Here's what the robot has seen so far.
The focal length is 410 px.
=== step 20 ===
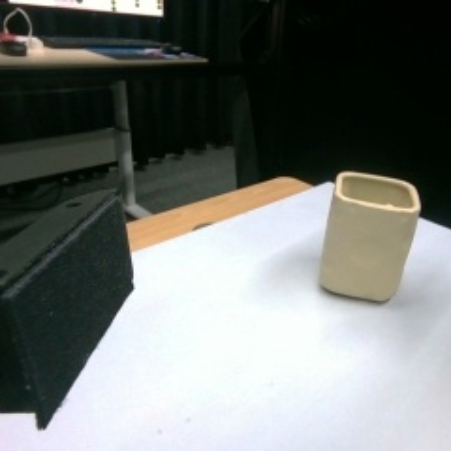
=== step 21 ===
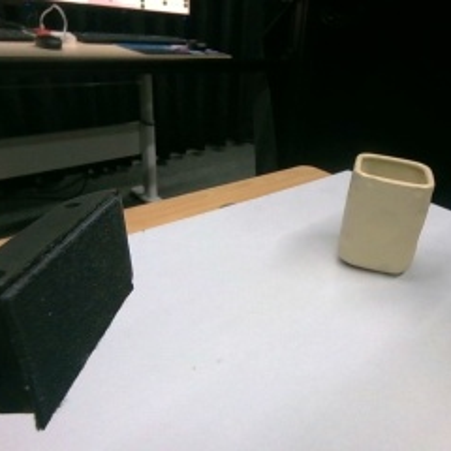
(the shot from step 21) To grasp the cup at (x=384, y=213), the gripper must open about 78 mm.
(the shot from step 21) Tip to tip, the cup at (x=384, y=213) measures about 130 mm.
